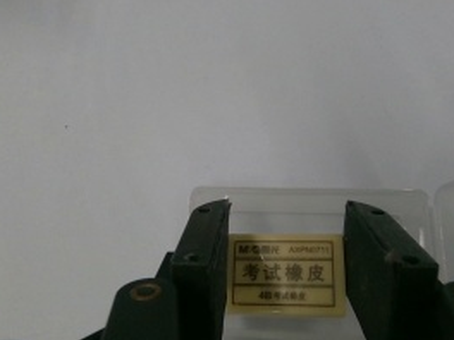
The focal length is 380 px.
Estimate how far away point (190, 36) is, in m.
0.16
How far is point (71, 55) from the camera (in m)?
0.16
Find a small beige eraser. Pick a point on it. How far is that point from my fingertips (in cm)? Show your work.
Where the fingertips would meet: at (278, 224), depth ≈ 11.2 cm
Small beige eraser: at (286, 282), depth ≈ 8.6 cm
Forward = object depth - fingertip depth = 8.6 - 11.2 = -2.6 cm
Right of the fingertips ≈ 0.0 cm
Down from the fingertips ≈ 1.2 cm
Total distance = √(forward² + right² + down²) = √((-2.6)² + 0.0² + 1.2²) = 2.9 cm
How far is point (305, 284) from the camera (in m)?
0.09
